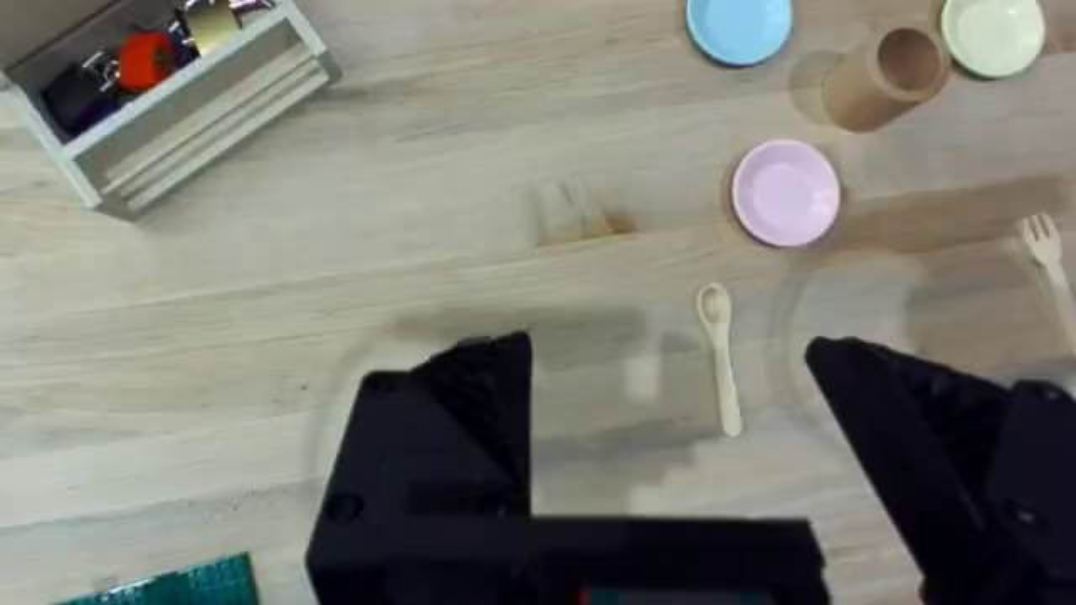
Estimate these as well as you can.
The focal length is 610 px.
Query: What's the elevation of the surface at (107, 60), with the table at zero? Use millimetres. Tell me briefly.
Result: It's 20 mm up.
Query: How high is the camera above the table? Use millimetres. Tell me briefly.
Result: The camera is at 441 mm.
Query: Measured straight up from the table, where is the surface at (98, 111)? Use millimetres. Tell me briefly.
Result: It's 22 mm up.
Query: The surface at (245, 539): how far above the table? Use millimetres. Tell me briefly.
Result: Its height is 0 mm.
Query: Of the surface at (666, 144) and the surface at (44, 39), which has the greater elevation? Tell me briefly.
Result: It's the surface at (44, 39).
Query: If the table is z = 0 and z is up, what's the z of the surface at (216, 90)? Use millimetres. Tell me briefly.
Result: Its height is 17 mm.
